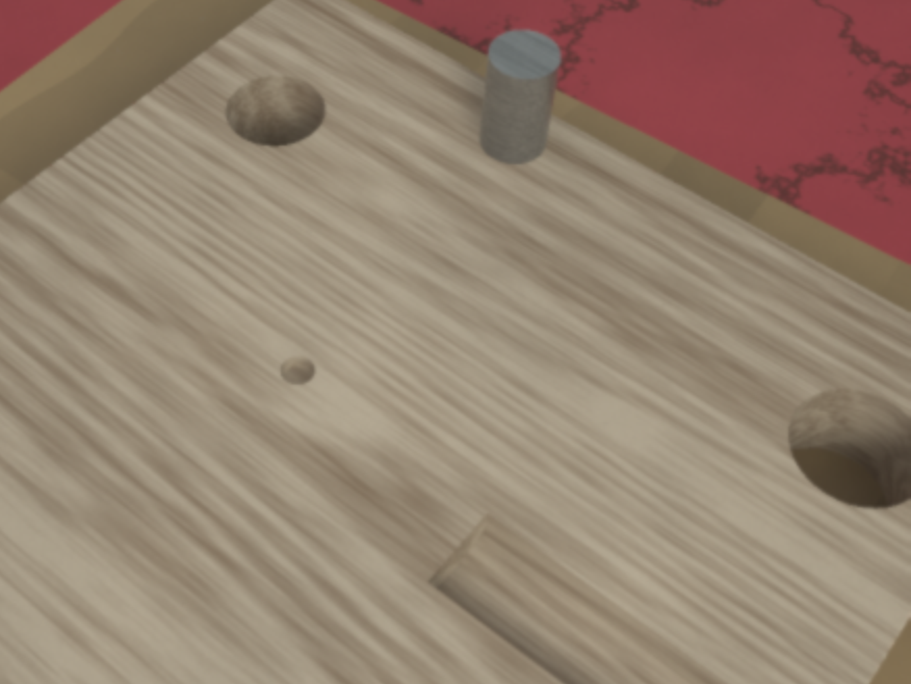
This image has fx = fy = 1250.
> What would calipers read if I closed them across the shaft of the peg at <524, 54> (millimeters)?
About 16 millimeters.
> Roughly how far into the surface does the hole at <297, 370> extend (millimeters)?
About 4 millimeters.
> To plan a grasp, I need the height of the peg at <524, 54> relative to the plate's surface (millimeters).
About 27 millimeters.
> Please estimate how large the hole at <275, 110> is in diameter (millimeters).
About 24 millimeters.
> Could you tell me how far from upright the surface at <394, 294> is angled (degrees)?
About 90 degrees.
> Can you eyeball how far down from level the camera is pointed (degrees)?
About 54 degrees.
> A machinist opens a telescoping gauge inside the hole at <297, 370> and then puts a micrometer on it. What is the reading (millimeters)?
About 7 millimeters.
